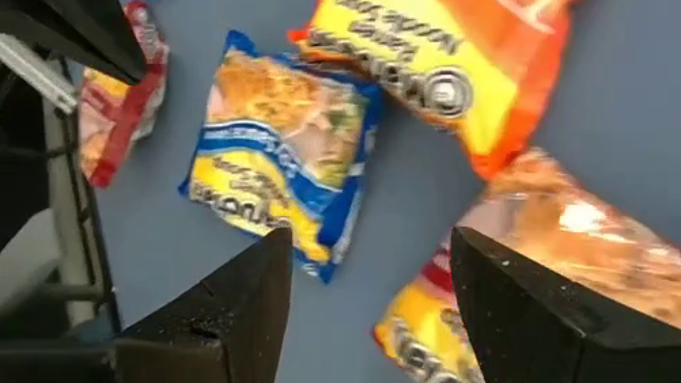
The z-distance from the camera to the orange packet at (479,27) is seventeen centimetres.
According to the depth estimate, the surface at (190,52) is thirty-five centimetres from the camera.
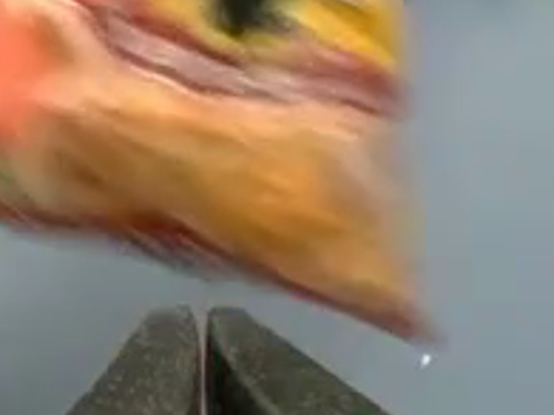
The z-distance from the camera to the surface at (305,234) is twenty centimetres.
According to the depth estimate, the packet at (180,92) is twenty centimetres from the camera.
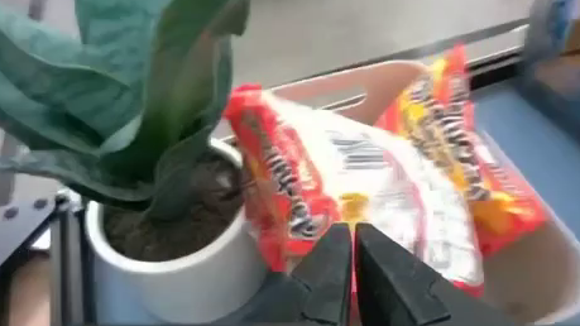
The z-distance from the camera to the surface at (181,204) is twenty-three centimetres.
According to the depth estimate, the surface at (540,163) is thirty-two centimetres from the camera.
